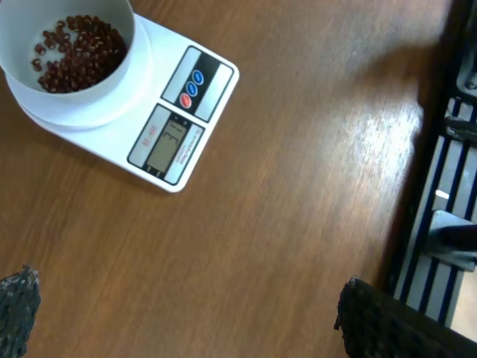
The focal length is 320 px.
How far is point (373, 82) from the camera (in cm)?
36.6
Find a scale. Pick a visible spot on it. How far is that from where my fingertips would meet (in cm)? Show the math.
Where the fingertips would meet: pixel (191, 293), depth ≈ 9.5 cm
Scale: pixel (148, 128), depth ≈ 32.3 cm
Forward = object depth - fingertip depth = 32.3 - 9.5 = 22.8 cm
Right of the fingertips ≈ -4.5 cm
Down from the fingertips ≈ -8.5 cm
Distance = √(forward² + right² + down²) = √(22.8² + (-4.5)² + (-8.5)²) = 24.7 cm
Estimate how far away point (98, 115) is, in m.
0.31
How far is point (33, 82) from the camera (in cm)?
30.0
